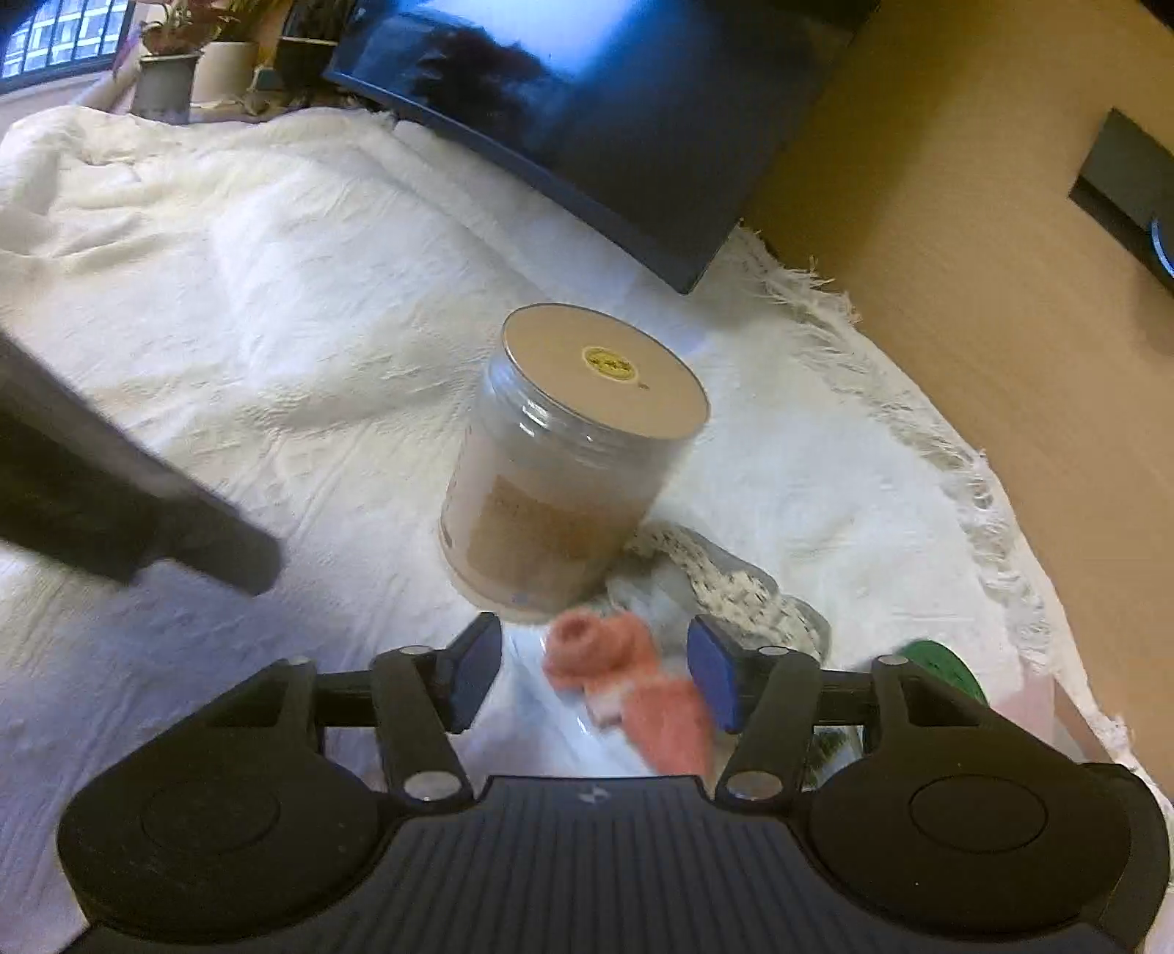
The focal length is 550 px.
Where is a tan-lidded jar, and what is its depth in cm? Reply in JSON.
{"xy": [585, 415], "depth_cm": 15.0}
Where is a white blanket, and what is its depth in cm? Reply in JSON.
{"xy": [283, 303], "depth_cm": 25.4}
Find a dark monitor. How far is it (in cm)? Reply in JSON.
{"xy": [646, 114], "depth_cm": 26.9}
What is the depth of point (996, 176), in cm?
23.6
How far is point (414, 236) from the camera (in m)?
0.308
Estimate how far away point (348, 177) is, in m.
0.354
